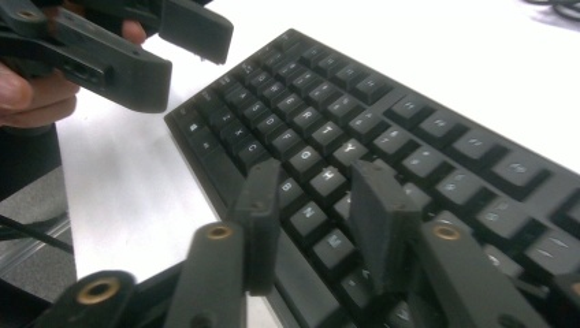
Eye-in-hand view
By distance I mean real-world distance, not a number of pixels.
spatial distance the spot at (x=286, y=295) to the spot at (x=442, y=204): 76 mm.
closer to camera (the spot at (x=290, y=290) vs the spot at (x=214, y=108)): The spot at (x=290, y=290).
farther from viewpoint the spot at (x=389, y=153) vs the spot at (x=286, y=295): The spot at (x=389, y=153).
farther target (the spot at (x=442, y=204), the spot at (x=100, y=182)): The spot at (x=100, y=182).
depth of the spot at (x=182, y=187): 199 mm.
